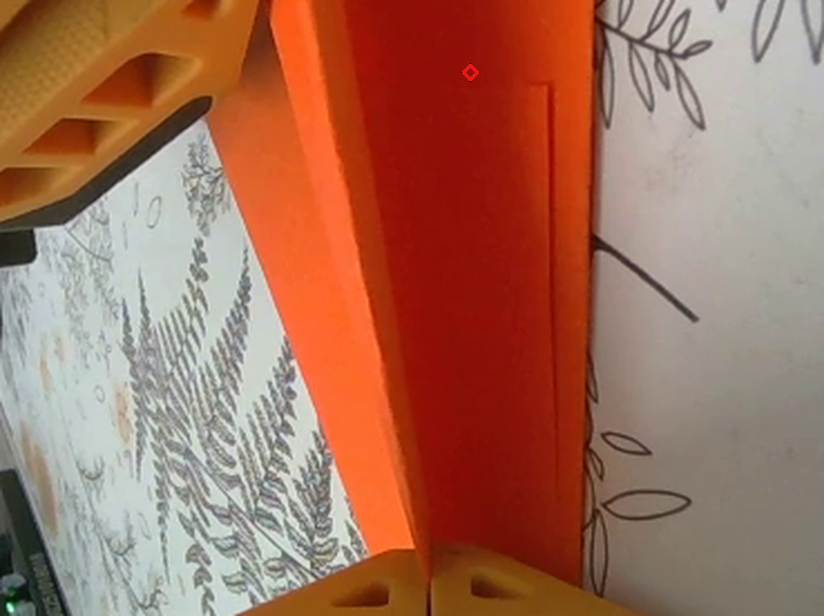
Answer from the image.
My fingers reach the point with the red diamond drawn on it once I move 3 millimetres right, 53 millimetres up and 9 millimetres forward.
